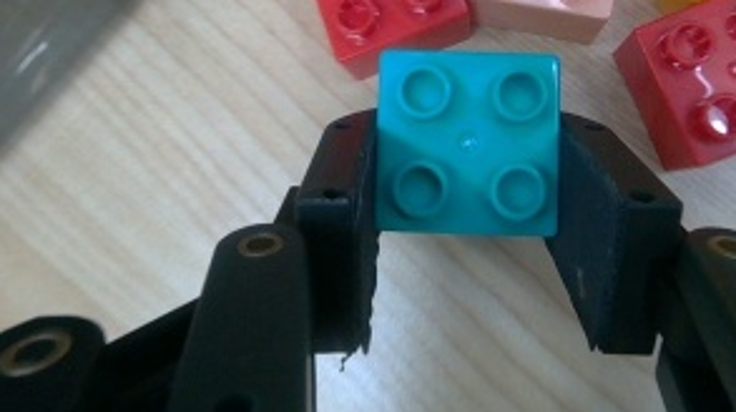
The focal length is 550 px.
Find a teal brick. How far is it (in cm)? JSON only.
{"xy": [470, 104], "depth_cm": 9.5}
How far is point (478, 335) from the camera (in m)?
0.128
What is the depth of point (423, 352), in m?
0.129
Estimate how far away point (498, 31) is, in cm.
13.7
